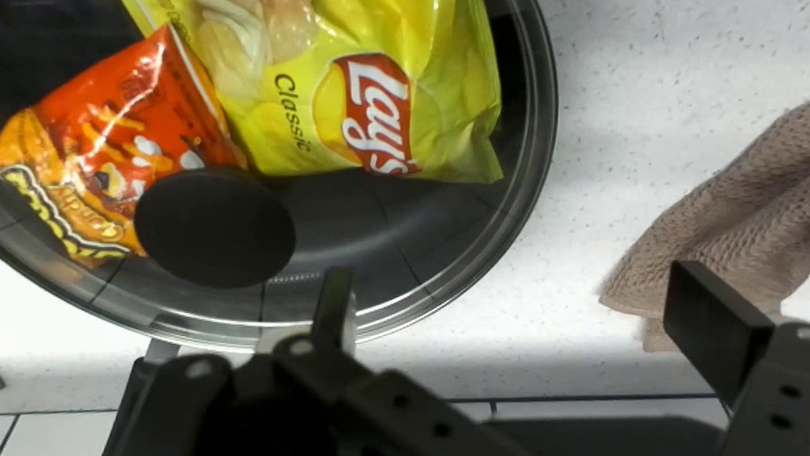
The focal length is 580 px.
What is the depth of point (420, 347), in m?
0.456
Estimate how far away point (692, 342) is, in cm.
14.5
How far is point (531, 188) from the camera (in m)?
0.279
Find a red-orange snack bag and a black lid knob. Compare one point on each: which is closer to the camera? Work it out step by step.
Red-orange snack bag: pixel (111, 140), depth ≈ 25.5 cm
Black lid knob: pixel (214, 229), depth ≈ 21.2 cm
Compare the depths: 21.2 < 25.5
Answer: black lid knob
